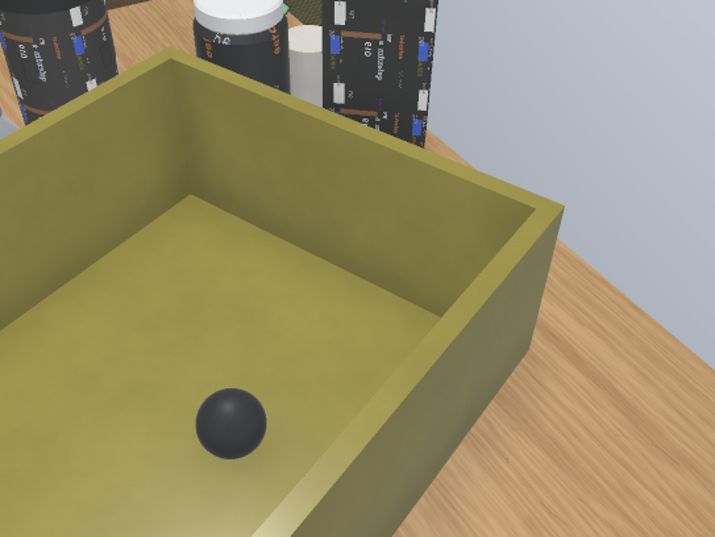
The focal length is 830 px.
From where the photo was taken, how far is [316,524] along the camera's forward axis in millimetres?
332

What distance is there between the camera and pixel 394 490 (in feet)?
1.343

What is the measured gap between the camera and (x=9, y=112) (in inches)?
29.00

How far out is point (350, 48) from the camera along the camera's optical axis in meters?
0.506

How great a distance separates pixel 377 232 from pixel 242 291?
4.07 inches

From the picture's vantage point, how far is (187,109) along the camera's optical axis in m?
0.595

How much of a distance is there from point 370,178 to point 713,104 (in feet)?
1.114

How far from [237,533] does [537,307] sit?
0.223 meters

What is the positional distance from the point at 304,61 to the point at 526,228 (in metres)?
0.289

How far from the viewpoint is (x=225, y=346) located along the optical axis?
53.7cm

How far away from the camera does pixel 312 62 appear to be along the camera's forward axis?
0.664m

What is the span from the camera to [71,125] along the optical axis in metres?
0.524

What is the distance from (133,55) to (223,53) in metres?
0.251

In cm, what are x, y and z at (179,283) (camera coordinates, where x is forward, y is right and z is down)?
(57.9, -12.4, 1.1)

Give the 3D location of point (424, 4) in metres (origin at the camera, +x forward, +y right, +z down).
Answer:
(0.482, 0.039, -0.152)

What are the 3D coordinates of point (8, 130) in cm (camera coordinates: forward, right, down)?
(52.3, -21.8, -8.6)

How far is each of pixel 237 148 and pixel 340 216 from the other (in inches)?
3.57

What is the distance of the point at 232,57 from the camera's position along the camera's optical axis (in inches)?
23.69
